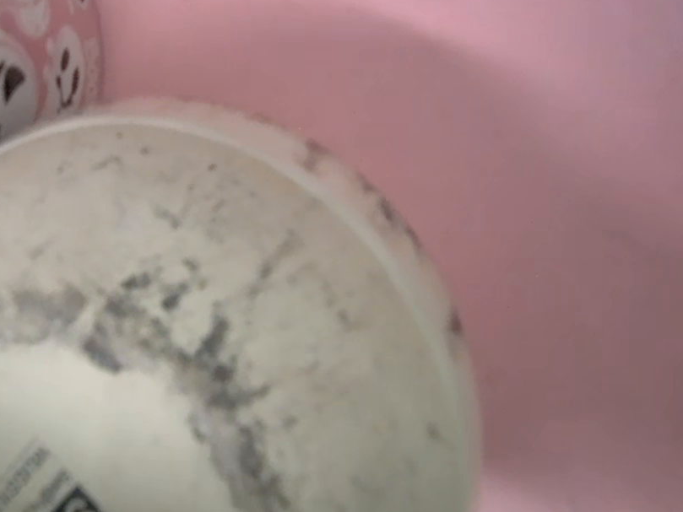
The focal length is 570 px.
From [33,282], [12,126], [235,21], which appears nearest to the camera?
[33,282]

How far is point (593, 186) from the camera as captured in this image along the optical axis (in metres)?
0.143

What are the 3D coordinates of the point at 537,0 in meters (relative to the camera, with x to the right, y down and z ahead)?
(0.038, -0.050, 0.136)

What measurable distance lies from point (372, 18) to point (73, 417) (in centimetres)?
10.9

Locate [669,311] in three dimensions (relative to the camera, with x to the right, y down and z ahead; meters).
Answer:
(0.064, 0.011, 0.147)

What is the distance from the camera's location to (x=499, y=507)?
0.154 m

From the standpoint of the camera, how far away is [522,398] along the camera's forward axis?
0.491ft

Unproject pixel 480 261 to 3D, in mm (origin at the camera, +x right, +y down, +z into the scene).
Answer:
(28, 1, 145)

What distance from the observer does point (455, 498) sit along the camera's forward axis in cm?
7.4

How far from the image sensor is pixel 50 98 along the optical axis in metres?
0.100

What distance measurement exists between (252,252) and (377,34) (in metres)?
0.088

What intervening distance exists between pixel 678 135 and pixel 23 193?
0.131 m

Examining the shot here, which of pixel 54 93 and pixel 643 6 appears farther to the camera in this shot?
pixel 643 6

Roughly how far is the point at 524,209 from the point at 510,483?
0.197 ft

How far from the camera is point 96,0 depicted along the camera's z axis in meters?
0.130

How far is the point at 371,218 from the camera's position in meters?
0.077

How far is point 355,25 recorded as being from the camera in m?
0.135

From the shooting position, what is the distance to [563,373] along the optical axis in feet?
0.489

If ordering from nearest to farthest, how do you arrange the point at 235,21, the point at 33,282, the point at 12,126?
the point at 33,282 < the point at 12,126 < the point at 235,21

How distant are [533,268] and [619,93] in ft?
0.122

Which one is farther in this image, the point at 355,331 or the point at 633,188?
the point at 633,188

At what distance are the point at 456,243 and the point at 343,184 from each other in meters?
0.071

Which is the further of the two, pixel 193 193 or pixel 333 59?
pixel 333 59
